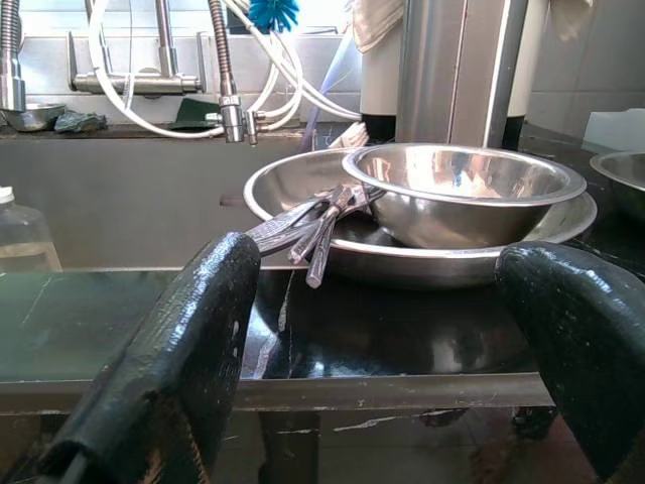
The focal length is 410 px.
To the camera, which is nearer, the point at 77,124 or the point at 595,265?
the point at 595,265

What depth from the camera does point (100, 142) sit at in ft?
1.875

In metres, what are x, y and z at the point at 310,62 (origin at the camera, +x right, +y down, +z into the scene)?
(-0.017, -0.248, 0.585)

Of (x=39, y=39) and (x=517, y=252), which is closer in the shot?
(x=517, y=252)

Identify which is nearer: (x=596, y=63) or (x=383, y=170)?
(x=383, y=170)

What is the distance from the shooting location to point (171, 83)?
56.3cm

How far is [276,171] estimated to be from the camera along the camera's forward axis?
254 millimetres

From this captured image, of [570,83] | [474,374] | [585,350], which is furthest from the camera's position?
[570,83]

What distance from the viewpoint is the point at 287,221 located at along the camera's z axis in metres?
0.165

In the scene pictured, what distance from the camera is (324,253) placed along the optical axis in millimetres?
159

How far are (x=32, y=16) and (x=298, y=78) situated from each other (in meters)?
0.436

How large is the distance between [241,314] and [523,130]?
597 mm

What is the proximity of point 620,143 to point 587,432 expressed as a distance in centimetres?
58.0

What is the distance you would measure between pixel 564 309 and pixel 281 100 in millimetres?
579

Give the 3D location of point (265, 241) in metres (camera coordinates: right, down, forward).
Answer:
(-0.022, 0.002, 0.158)

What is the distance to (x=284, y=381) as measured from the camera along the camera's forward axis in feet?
0.441

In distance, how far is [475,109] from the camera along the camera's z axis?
378 mm

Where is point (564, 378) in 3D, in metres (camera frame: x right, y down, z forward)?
(0.045, 0.026, 0.075)

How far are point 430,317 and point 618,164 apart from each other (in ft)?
0.747

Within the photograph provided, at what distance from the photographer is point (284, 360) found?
14.3cm

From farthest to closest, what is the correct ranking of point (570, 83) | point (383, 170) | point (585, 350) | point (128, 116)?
point (570, 83)
point (128, 116)
point (383, 170)
point (585, 350)

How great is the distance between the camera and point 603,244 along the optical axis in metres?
0.215

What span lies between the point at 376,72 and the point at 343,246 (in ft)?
1.211
